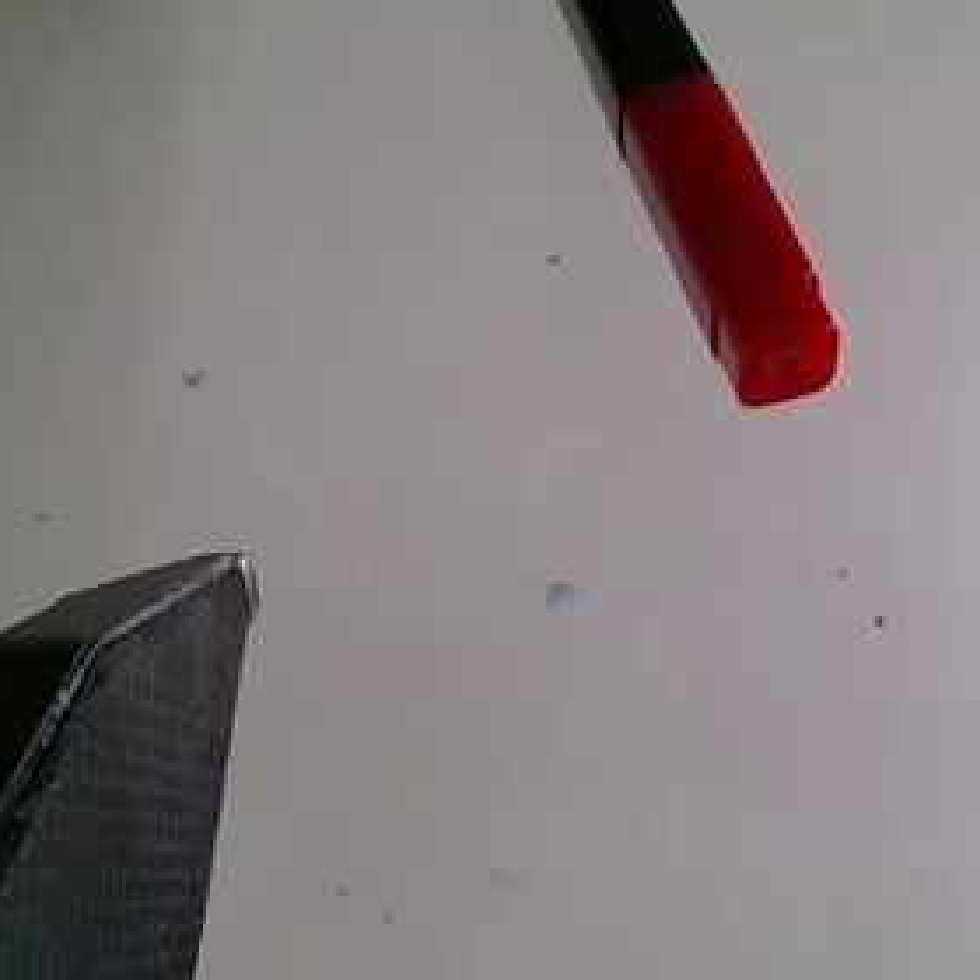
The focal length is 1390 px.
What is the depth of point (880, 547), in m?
0.206
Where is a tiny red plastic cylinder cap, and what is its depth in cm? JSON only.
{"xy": [729, 236], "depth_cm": 12.5}
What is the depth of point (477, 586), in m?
0.182
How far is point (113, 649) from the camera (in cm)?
7.6
